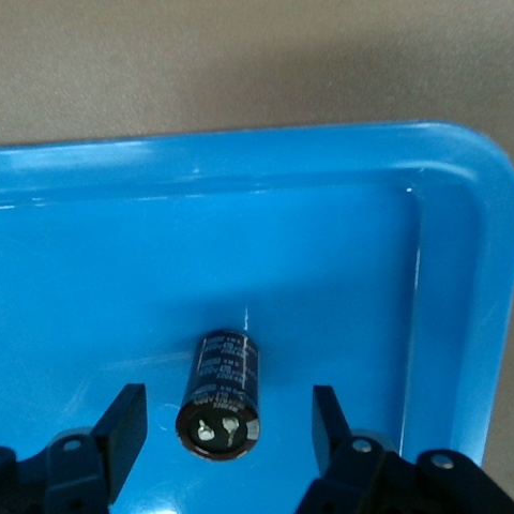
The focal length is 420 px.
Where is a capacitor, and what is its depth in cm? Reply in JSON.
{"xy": [223, 397], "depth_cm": 13.8}
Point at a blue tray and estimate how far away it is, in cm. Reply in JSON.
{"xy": [465, 278], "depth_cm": 15.0}
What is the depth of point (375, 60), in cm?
14.5
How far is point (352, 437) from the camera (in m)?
0.118
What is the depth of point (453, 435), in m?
0.172
